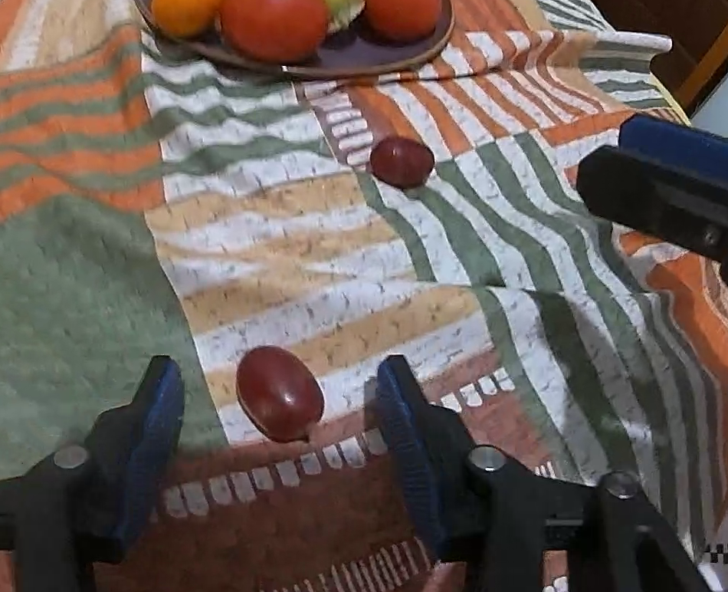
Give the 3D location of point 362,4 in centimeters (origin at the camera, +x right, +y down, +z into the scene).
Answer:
(0.4, -15.0, 21.3)

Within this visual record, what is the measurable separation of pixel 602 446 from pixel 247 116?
0.600 ft

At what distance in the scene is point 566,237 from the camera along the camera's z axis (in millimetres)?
182

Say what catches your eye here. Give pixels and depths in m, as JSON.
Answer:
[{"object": "striped patchwork cloth", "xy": [36, 290], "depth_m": 0.125}]

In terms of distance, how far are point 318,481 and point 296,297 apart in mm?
53

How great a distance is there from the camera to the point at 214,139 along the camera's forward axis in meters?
0.167

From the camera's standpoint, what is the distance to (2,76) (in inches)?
6.75

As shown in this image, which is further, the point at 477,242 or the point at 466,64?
the point at 466,64

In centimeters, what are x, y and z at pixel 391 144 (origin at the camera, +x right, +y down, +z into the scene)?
(1.2, -5.9, 18.0)

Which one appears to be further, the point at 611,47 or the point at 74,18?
the point at 611,47

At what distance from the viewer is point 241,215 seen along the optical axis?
0.156 meters

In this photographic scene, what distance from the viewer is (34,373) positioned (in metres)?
0.107

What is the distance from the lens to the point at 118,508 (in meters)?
0.067

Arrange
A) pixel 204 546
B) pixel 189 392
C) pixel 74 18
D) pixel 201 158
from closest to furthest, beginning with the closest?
pixel 204 546 → pixel 189 392 → pixel 201 158 → pixel 74 18

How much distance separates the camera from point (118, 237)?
134 mm

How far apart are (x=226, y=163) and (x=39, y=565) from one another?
0.487ft

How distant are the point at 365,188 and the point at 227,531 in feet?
0.426

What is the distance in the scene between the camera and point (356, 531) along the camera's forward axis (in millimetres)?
113
